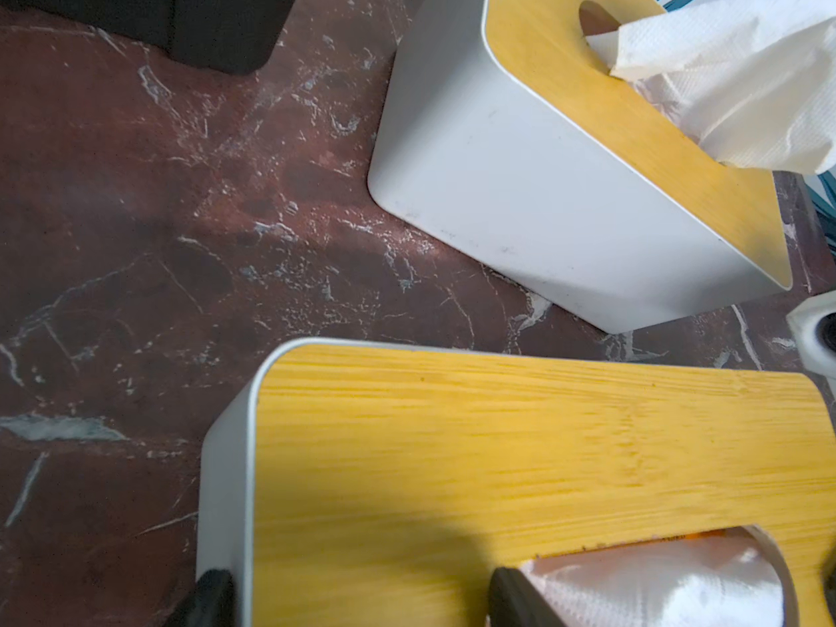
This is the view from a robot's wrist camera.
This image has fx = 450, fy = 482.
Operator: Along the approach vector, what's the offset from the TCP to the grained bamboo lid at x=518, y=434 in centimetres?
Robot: 2.5
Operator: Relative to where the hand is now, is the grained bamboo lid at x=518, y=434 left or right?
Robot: right
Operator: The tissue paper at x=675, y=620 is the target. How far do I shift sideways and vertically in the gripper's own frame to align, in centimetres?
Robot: right by 7.9, down by 2.2
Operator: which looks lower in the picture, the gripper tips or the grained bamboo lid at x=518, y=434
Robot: the gripper tips
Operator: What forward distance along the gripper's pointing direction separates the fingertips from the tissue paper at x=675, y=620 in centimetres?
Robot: 0.7
